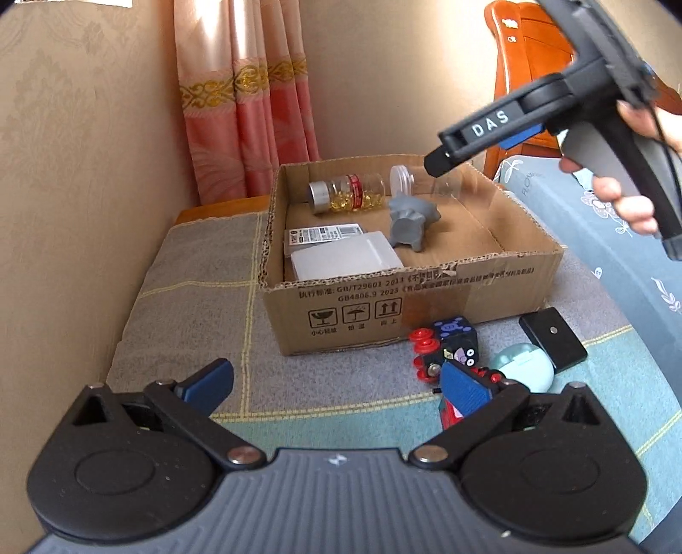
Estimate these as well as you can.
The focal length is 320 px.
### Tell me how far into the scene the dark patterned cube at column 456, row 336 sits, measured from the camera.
215 mm

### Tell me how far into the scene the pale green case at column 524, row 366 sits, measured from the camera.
210 mm

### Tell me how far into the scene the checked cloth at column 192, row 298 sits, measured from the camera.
302 mm

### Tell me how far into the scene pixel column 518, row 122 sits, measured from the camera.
124 mm

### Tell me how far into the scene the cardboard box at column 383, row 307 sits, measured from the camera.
228 mm

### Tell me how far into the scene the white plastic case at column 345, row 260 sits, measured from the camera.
255 mm

